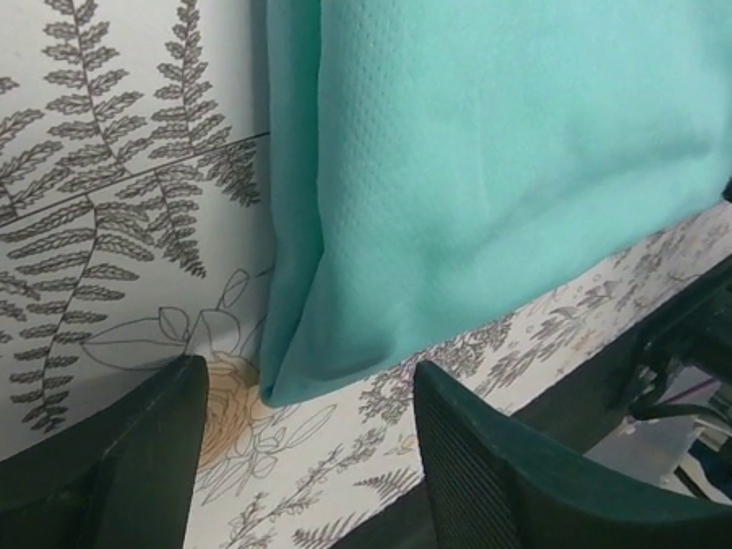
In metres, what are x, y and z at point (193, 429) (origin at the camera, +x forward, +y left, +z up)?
(0.128, 0.035, -0.032)

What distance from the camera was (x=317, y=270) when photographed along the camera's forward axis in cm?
13.7

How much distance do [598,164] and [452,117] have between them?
6.7cm

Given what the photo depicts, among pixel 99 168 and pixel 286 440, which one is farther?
pixel 286 440

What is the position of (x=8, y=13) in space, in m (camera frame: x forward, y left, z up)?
(0.086, 0.050, 0.037)

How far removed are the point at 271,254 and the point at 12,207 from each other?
0.060 meters

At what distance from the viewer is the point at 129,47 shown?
100mm

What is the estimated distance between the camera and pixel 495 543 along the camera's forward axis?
0.079 m

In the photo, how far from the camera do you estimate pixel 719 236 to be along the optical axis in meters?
0.407

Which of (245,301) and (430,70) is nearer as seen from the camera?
(430,70)

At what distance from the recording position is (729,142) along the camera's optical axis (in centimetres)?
22.8

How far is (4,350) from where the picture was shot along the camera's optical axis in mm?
111

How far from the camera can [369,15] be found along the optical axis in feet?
0.349

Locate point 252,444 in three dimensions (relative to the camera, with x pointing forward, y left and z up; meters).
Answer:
(0.180, 0.033, -0.049)

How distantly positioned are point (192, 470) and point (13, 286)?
0.165 ft

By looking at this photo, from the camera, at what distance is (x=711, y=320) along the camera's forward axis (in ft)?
1.465

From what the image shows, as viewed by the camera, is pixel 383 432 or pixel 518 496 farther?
pixel 383 432

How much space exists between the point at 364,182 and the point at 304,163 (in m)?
0.014

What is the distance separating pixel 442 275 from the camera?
153mm

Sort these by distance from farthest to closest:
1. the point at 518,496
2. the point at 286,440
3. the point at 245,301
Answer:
the point at 286,440 → the point at 245,301 → the point at 518,496

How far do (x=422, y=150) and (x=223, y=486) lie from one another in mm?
115

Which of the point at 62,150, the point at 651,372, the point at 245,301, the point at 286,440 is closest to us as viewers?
the point at 62,150

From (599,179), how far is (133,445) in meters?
0.149
